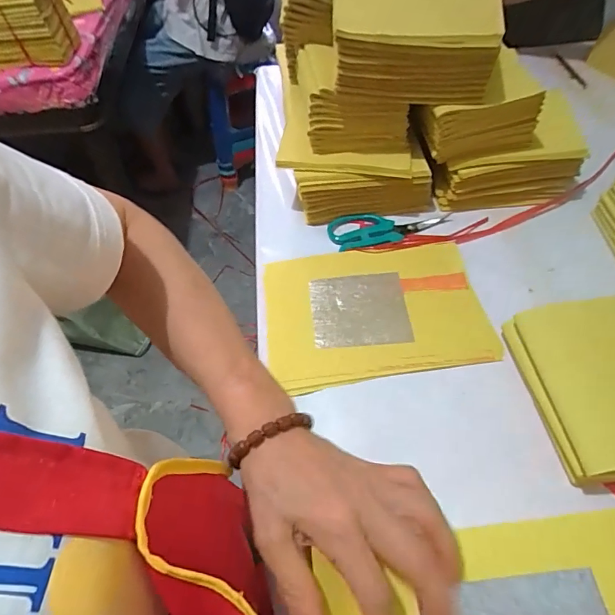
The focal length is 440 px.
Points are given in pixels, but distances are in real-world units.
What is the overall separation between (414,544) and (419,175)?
421 millimetres

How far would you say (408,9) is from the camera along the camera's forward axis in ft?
1.767

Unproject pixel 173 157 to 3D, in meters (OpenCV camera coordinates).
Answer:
(-0.622, -0.693, 2.047)

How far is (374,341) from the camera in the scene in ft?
1.525

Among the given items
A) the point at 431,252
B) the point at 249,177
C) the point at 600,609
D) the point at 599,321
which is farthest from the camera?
the point at 249,177

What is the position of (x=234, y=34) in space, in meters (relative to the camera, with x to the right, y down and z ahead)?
(-0.247, -0.926, 1.504)

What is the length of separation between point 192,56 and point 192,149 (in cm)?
53.2

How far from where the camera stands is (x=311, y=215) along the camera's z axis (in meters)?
0.560

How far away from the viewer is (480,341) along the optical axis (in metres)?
0.460

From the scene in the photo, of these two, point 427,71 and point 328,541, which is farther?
point 427,71

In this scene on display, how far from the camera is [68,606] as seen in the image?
0.125 m

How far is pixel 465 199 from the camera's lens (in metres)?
0.564

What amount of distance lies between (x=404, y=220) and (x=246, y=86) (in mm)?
1310

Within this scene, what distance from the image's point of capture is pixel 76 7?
1218 millimetres

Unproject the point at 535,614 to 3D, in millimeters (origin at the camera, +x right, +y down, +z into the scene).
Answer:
(130, 175, 253)

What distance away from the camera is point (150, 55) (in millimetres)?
1528

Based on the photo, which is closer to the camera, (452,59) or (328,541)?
(328,541)

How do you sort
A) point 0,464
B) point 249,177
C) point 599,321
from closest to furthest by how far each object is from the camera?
point 0,464 → point 599,321 → point 249,177

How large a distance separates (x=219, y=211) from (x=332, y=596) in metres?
1.957

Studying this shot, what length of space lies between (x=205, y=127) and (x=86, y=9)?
66.6 cm

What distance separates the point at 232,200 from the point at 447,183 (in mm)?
1575

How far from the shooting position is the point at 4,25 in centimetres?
95.3
